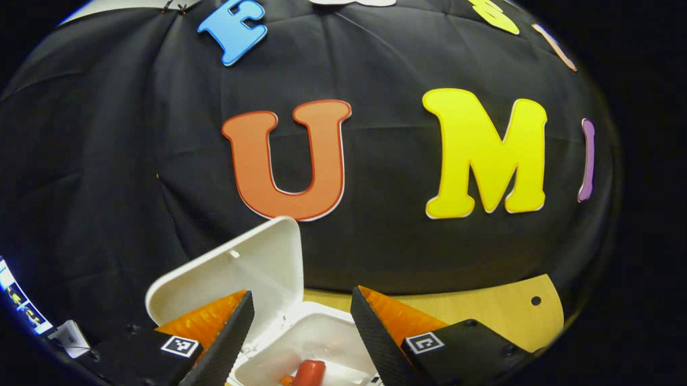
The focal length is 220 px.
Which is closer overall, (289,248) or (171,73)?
(289,248)

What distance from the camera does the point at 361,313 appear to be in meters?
0.12

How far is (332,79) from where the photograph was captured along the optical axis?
38.9 cm

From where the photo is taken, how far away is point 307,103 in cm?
40.9

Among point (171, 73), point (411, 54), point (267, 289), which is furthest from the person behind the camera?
point (171, 73)

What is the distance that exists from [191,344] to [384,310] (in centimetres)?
10.4

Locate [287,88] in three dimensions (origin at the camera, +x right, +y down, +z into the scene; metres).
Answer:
(-0.111, -0.258, 0.406)

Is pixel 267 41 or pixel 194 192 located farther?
pixel 194 192

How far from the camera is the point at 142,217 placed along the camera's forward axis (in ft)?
1.46

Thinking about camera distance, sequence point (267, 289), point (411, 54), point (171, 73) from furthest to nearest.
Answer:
point (171, 73), point (411, 54), point (267, 289)

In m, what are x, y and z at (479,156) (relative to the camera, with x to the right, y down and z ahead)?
(0.279, -0.085, 0.371)

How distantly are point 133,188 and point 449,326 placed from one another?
767 mm

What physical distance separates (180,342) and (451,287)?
0.66m

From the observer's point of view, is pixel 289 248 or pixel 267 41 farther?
pixel 267 41

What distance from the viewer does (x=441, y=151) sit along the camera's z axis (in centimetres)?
38.7

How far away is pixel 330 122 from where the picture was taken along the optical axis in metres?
0.41

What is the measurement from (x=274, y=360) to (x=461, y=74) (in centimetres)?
66.5

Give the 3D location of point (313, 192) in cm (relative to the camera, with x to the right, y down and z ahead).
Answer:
(-6.2, -0.1, 44.9)

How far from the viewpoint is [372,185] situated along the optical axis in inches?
16.85

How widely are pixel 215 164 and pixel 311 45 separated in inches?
15.87

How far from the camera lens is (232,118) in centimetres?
43.8

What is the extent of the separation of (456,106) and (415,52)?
153 mm

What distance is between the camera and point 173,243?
1.750 feet
